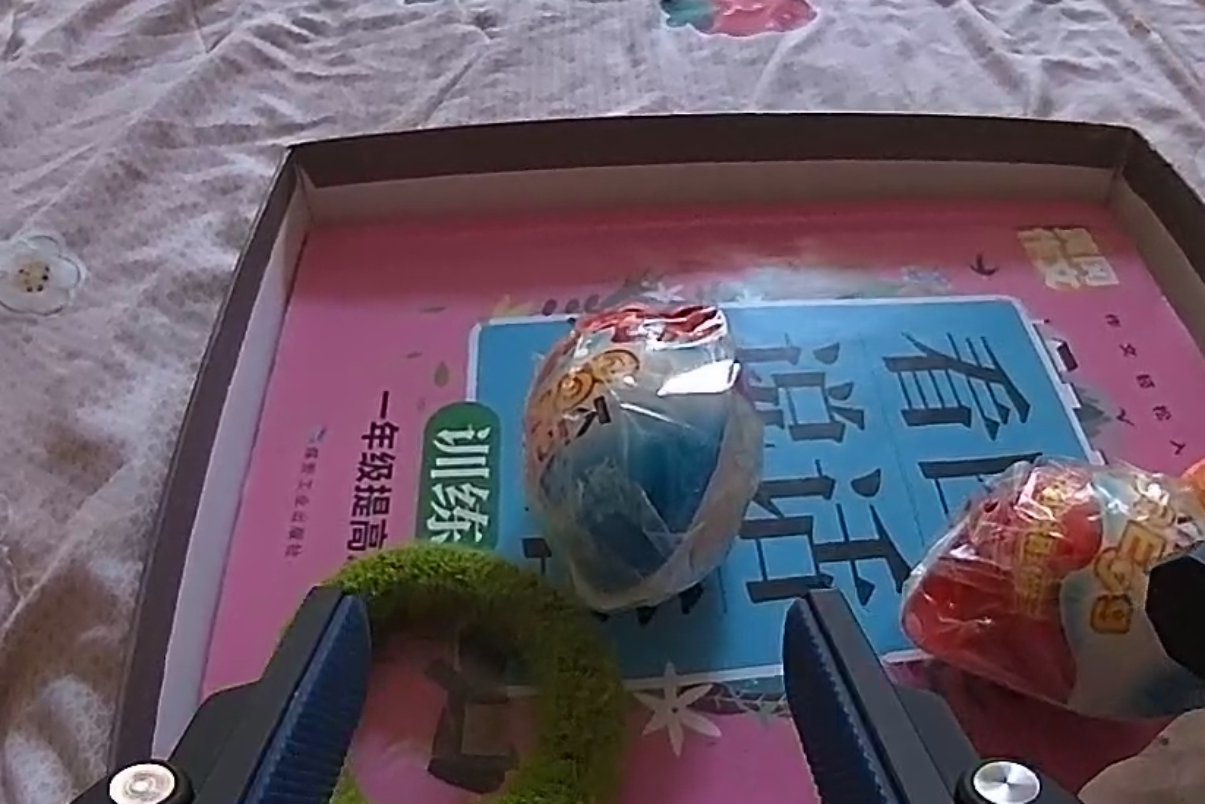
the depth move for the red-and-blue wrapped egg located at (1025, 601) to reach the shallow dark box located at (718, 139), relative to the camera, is farther
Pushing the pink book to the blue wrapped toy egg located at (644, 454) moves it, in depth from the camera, closer
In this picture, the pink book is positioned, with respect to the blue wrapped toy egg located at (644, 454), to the left.
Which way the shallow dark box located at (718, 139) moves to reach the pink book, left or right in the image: left.
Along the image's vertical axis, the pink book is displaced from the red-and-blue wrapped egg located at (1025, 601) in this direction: up.
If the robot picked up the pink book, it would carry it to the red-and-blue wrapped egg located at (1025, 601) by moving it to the right in the frame.
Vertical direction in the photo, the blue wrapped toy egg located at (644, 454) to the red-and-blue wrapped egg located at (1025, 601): down.
